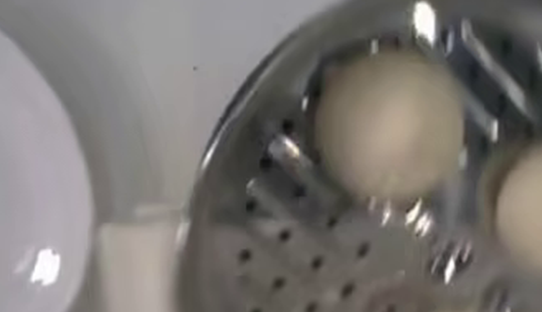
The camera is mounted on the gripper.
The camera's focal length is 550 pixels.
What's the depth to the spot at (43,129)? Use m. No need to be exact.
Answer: 0.41 m, roughly.
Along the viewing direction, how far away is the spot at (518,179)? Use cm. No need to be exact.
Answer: Looks like 28 cm.
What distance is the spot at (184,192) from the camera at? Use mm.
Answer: The camera is 446 mm from the spot at (184,192).
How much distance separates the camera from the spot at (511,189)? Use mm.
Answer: Its depth is about 281 mm.
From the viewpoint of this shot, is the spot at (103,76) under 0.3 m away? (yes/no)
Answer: no
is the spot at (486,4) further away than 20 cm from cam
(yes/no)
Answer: yes
